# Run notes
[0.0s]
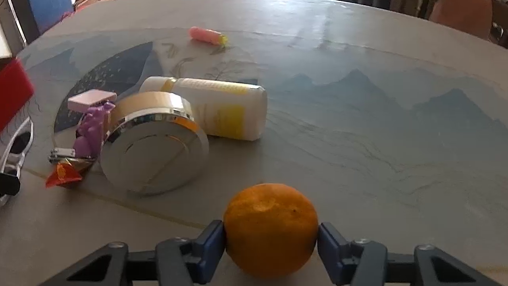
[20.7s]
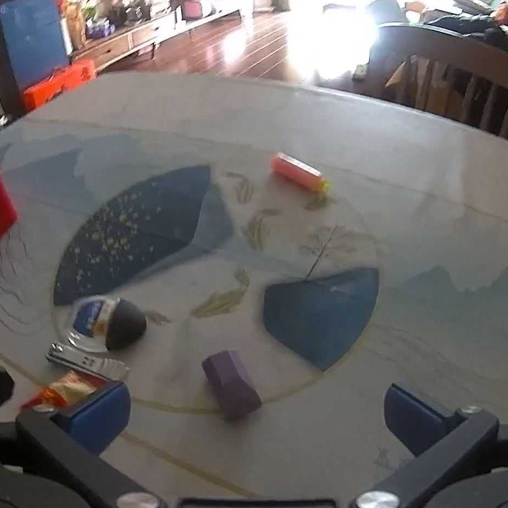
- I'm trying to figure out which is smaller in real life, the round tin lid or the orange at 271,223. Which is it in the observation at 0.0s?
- The orange
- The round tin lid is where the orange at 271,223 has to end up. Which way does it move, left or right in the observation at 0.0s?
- Left
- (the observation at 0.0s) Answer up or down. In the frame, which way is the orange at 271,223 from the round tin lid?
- Down
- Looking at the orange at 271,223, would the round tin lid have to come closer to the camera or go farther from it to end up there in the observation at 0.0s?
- Closer
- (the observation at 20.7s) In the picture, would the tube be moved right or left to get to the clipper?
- Left
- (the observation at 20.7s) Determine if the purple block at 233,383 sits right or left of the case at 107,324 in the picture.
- Right
